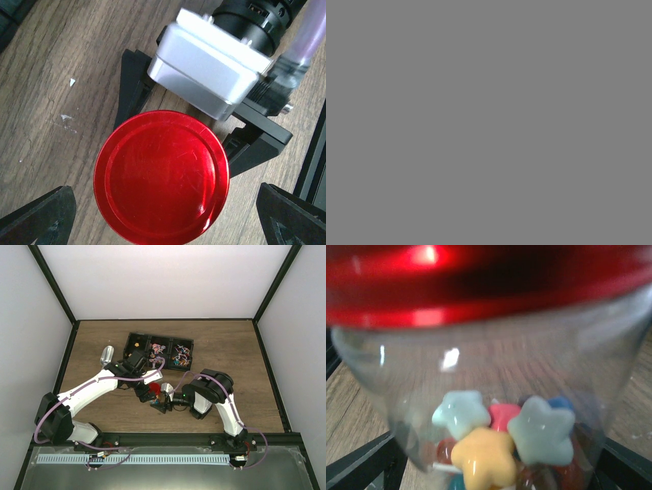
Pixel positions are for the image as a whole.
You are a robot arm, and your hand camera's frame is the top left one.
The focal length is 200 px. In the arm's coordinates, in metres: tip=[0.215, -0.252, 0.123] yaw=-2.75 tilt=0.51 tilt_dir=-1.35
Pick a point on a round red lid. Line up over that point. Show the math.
Round red lid: pixel (162, 176)
Going straight down, the gripper lands at: (166, 197)
Gap right in the picture: about -0.002 m
Gap up in the picture: about 0.010 m
Picture right, in the arm's axes = (cos(yaw), sin(yaw)) = (cos(-2.75), sin(-2.75)) = (-0.924, -0.382)
Picture up, in the arm's axes = (-sin(yaw), cos(yaw)) = (0.382, -0.924)
Move = gap right * picture right + gap up * picture up = -0.002 * (-0.924, -0.382) + 0.010 * (0.382, -0.924) = (0.006, -0.008) m
Target = tip + move = (0.215, -0.252) + (0.006, -0.008) = (0.221, -0.260) m
Length of the move = sqrt(0.006^2 + (-0.008)^2) = 0.010 m
Already lined up (within 0.02 m)? 0.010 < 0.02, so yes
